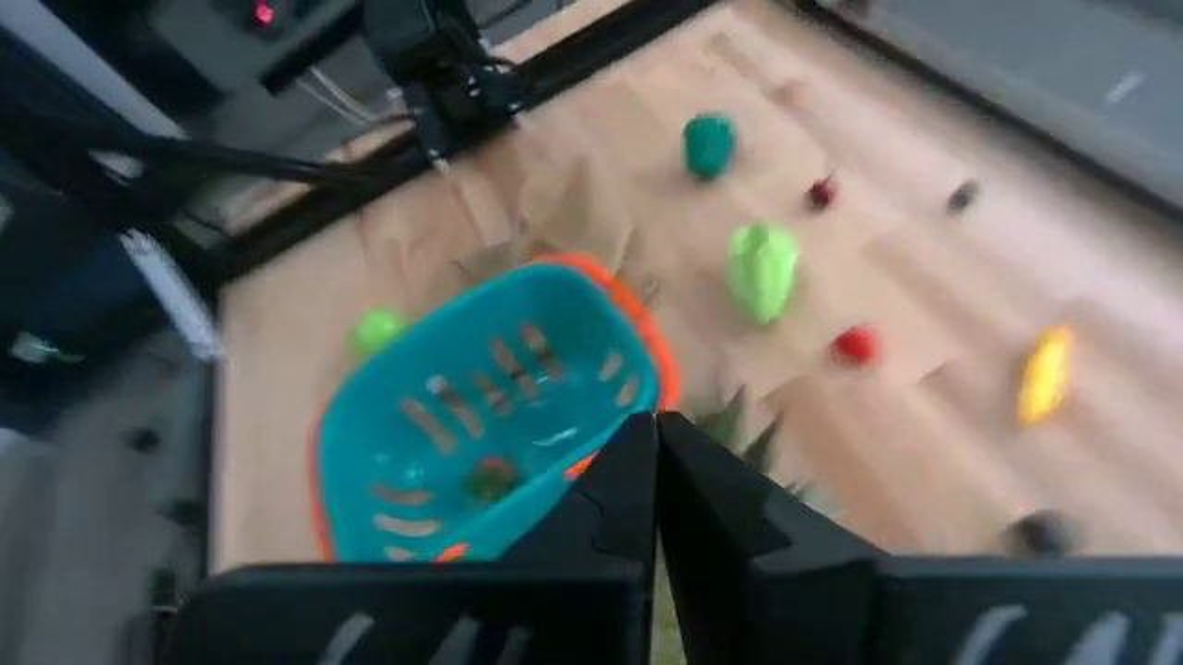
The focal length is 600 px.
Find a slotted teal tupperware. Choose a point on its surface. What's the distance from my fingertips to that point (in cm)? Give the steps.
Where the fingertips would meet: pixel (660, 436), depth ≈ 10.9 cm
Slotted teal tupperware: pixel (511, 381), depth ≈ 47.9 cm
Ahead = object depth - fingertip depth = 47.9 - 10.9 = 37.0 cm
Right of the fingertips ≈ -8.4 cm
Down from the fingertips ≈ 1.9 cm
Straight-line distance = √(ahead² + right² + down²) = √(37.0² + (-8.4)² + 1.9²) = 38.0 cm
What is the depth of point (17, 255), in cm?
73.7
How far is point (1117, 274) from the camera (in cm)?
38.1
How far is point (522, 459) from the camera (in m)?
0.447
